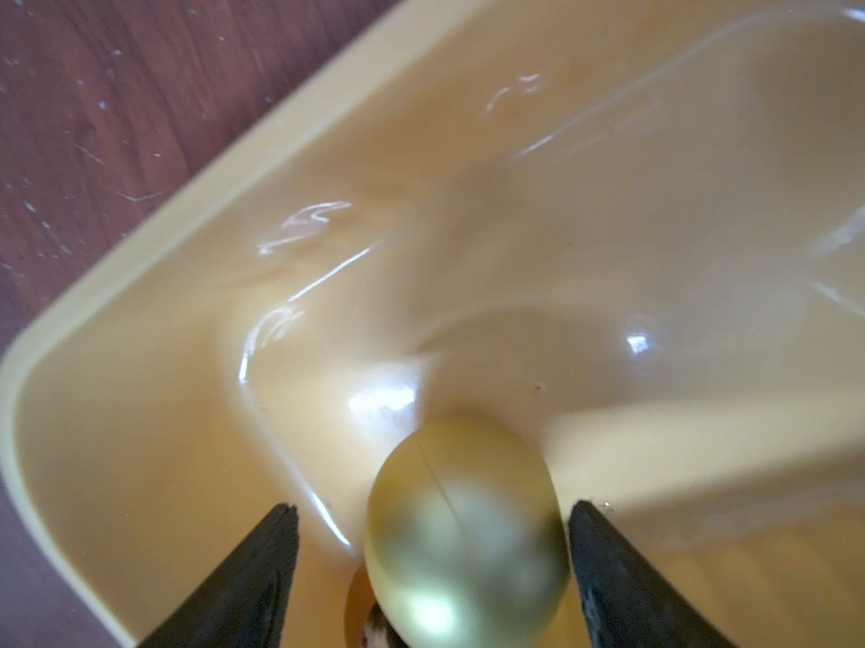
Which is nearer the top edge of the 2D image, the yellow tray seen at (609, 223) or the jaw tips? the yellow tray seen at (609, 223)
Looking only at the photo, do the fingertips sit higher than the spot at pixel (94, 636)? yes
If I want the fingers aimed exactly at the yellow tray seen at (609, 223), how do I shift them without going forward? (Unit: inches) 1.9 in to the right and 2.5 in up
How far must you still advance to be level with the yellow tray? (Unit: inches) 1.6 in
